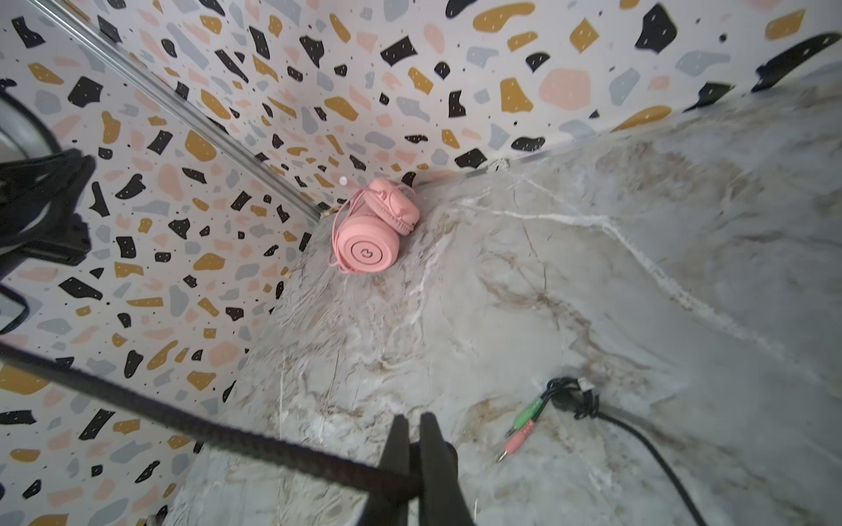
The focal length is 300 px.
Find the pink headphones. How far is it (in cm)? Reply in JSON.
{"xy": [384, 214], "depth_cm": 45.9}
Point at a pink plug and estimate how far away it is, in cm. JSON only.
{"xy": [522, 435], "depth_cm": 26.0}
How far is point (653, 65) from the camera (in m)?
0.32
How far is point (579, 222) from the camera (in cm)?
32.9
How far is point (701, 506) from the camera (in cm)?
18.3
